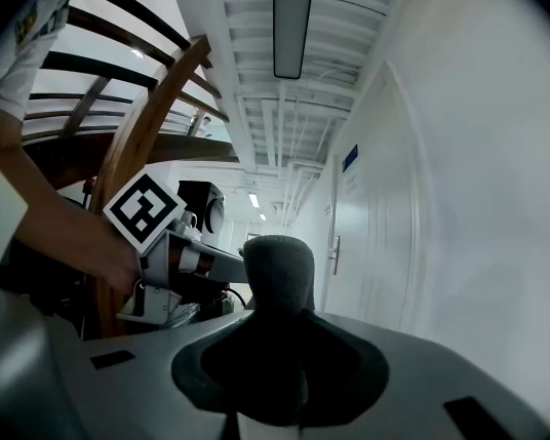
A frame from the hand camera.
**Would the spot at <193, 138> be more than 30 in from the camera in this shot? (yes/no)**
yes

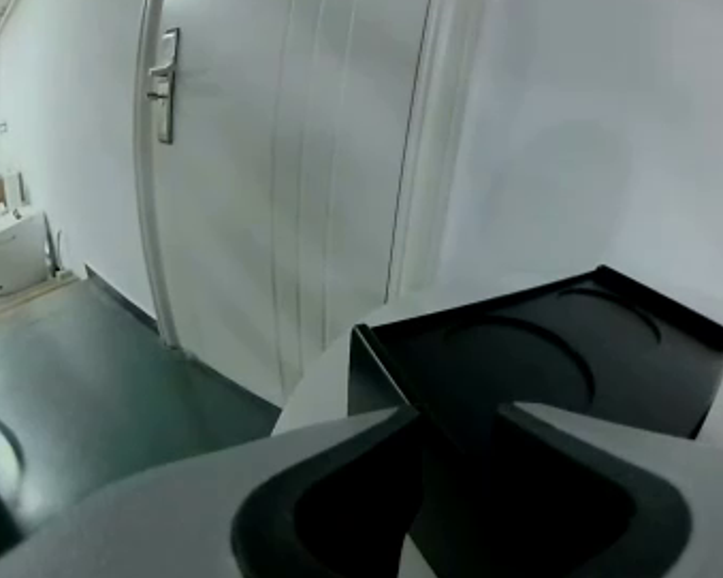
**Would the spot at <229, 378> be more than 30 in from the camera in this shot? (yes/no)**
yes

